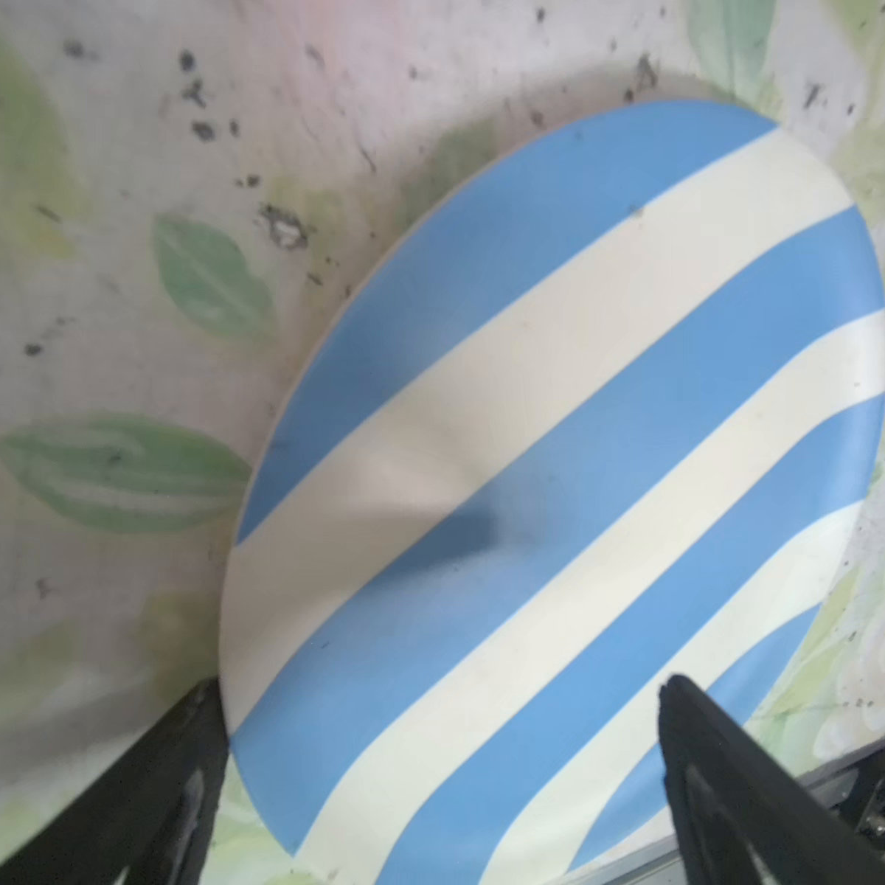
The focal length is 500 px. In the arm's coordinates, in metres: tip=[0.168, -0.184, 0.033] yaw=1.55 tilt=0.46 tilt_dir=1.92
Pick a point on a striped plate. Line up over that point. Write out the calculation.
Striped plate: at (561, 459)
Going straight down, the gripper lands at: (409, 651)
Offset right in the picture ≈ 0.036 m
Offset up in the picture ≈ 0.037 m
Picture right, in the arm's axes = (cos(yaw), sin(yaw)) = (cos(1.55), sin(1.55)) = (0.021, 1.000)
Picture up, in the arm's axes = (-sin(yaw), cos(yaw)) = (-1.000, 0.021)
Move = offset right × picture right + offset up × picture up = 0.036 × (0.021, 1.000) + 0.037 × (-1.000, 0.021) = (-0.036, 0.037) m
Target = tip + move = (0.168, -0.184) + (-0.036, 0.037) = (0.132, -0.147) m
Distance to move = √((-0.036)² + 0.037²) = 0.052 m
Lined up before the move (within 0.02 m)? 0.052 ≥ 0.02, so no
